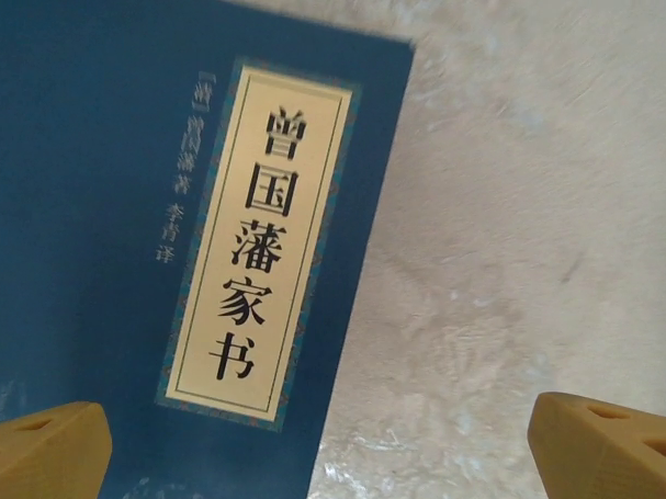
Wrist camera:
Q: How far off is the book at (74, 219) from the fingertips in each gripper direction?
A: 6.4 centimeters to the left, 3.3 centimeters up, 3.5 centimeters forward.
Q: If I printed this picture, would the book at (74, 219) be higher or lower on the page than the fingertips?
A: Higher.
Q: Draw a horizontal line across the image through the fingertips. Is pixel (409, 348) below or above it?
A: Above.
